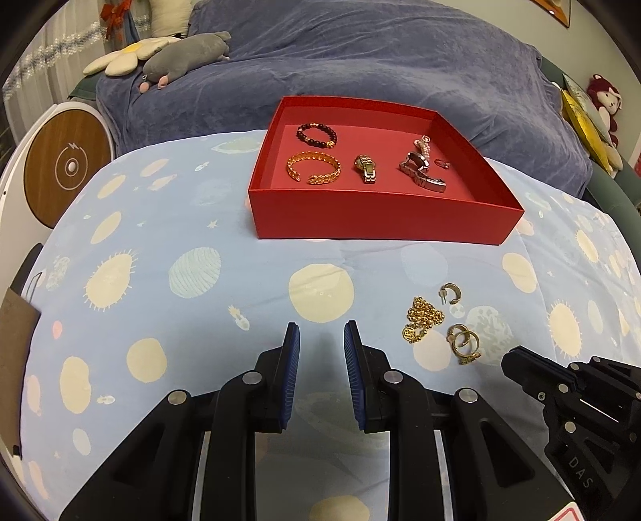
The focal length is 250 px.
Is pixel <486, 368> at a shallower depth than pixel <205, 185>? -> Yes.
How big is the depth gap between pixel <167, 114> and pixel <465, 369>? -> 49.0 cm.
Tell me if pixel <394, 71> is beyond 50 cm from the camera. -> Yes.
